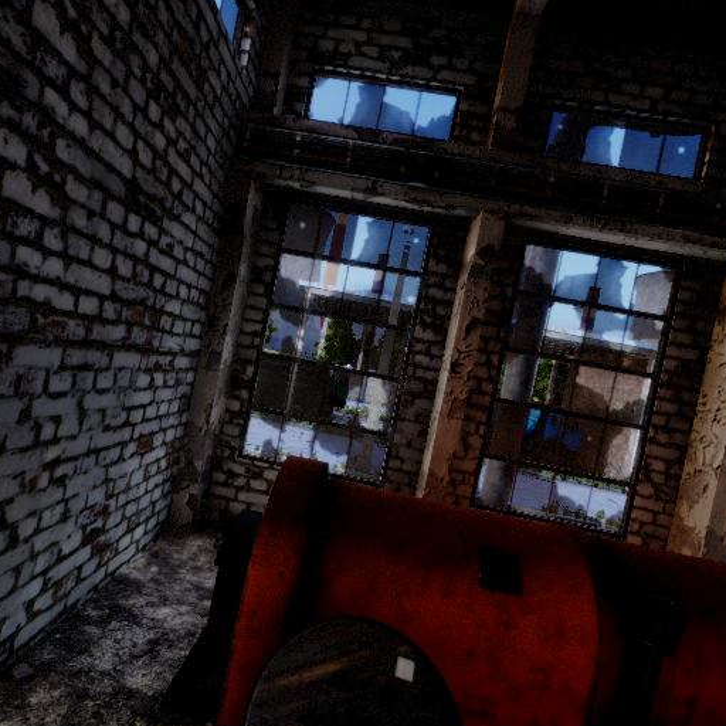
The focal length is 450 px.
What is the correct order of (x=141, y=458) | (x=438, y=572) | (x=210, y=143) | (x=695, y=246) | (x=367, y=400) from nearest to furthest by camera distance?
(x=438, y=572), (x=141, y=458), (x=210, y=143), (x=695, y=246), (x=367, y=400)

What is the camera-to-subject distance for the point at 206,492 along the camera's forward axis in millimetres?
8416

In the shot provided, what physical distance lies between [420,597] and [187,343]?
5.17 meters

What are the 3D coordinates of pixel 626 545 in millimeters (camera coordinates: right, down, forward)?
(2897, 2029, 5221)

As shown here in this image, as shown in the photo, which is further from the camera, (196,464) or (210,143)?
(196,464)

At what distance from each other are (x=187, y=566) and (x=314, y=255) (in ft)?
19.1

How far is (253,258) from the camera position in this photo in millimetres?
8631

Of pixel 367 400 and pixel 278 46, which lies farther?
pixel 367 400

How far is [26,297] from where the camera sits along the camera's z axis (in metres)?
3.63

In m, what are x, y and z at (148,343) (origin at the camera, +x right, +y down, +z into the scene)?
(-2.89, -0.25, 5.89)

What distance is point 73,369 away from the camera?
173 inches

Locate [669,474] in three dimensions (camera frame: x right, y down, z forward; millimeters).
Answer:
(5538, 2035, 8636)

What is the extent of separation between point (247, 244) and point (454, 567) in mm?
6275

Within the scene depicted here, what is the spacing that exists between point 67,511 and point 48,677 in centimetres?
157

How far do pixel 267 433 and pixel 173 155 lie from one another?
17.1m

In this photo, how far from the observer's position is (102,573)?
5767 millimetres

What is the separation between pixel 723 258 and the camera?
8077 millimetres

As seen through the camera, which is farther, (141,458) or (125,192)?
(141,458)

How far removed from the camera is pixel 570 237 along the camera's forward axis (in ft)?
28.5

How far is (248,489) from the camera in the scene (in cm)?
862

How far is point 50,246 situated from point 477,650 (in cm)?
528

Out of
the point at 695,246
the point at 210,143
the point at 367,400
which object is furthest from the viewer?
the point at 367,400

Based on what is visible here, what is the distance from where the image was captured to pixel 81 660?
14.7 ft
